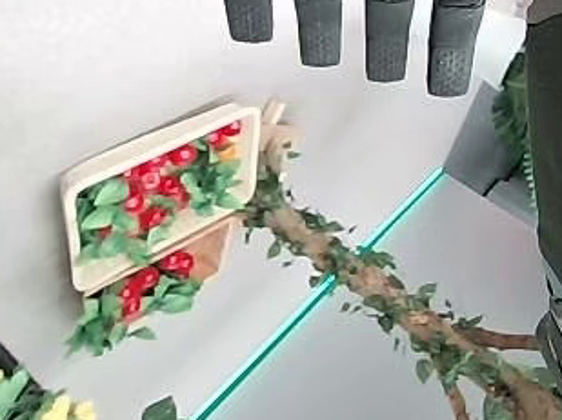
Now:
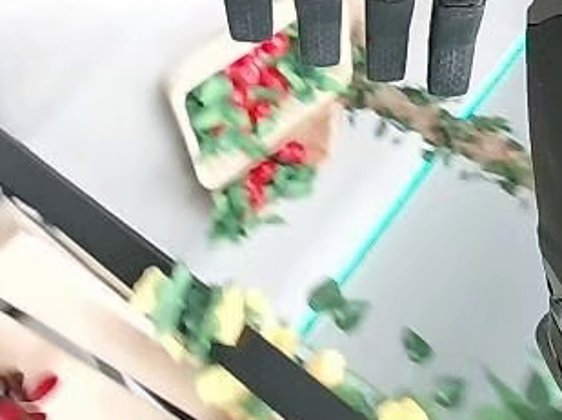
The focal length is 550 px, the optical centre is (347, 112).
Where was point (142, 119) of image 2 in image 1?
[29, 213]
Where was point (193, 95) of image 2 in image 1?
[86, 195]
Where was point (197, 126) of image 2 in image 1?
[83, 226]
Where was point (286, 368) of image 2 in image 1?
out of view
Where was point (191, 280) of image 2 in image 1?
[28, 383]
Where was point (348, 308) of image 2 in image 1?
out of view
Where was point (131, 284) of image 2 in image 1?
out of view
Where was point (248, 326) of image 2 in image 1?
out of view
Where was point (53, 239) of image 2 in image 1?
out of view
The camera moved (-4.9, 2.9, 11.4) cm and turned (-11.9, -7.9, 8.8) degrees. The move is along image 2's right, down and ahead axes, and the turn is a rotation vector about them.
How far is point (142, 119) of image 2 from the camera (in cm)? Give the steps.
Same point in image 1: (29, 213)
Lens distortion: small
Without the rotation = (29, 213) rotated by (11.9, 7.9, -8.8) degrees = (138, 133)
Parallax in y = 133 - 119 = 14 px
Pixels from centre = 133 - 112 = 21 px
Depth = (focal length * move down - pixels from centre * move ahead) / parallax = (550 * 2.9 - 21 * 11.4) / 14 = (1595 - 239.4) / 14 = 1355.6 / 14 = 96.8 cm
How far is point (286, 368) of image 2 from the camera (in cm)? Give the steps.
Same point in image 1: out of view, so can't triangulate
Depth ≈ 35.6 cm
